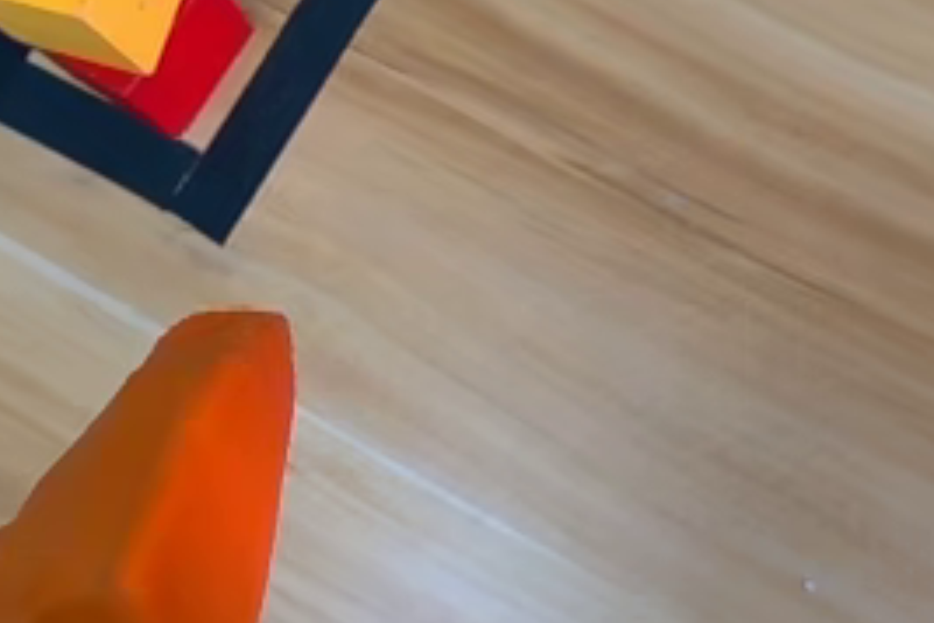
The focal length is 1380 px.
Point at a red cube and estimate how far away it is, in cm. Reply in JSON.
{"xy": [208, 33], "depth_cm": 37.3}
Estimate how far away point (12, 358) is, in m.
0.382
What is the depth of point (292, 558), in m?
0.369
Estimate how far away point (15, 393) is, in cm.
38.0
